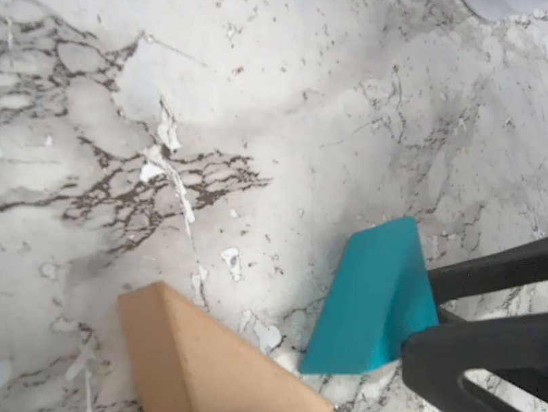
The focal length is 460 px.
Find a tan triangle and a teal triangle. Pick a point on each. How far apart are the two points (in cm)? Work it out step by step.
Tan triangle: pixel (222, 400), depth ≈ 10.1 cm
Teal triangle: pixel (381, 307), depth ≈ 14.2 cm
Gap in the image plane ≈ 5.0 cm
Depth gap = 14.2 − 10.1 = 4.1 cm
Distance = √(gap in the image plane² + depth gap²) = √(5.0² + 4.1²) = 6.5 cm
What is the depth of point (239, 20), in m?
0.164
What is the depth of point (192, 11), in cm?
15.2
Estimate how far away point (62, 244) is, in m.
0.114
